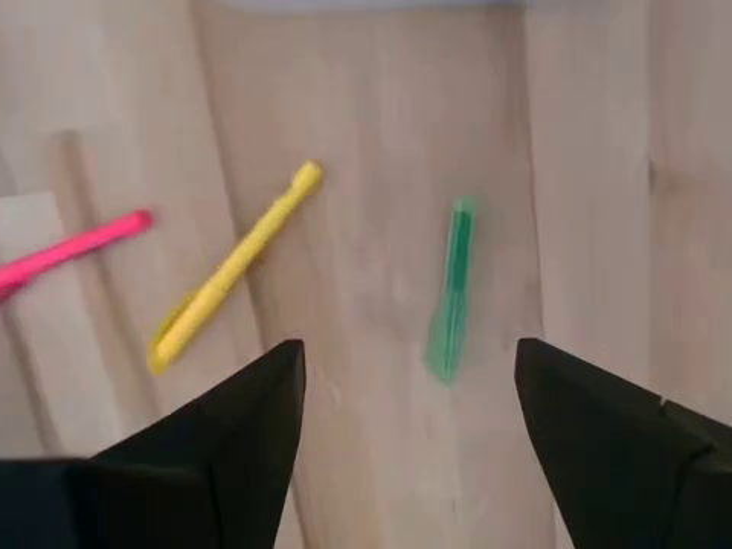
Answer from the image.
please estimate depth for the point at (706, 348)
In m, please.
0.219
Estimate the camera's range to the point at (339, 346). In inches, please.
9.6
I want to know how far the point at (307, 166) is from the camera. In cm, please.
21.9
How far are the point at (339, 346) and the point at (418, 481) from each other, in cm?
8.4
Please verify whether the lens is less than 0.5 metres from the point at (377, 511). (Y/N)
Y
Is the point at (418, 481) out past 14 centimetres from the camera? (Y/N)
Y
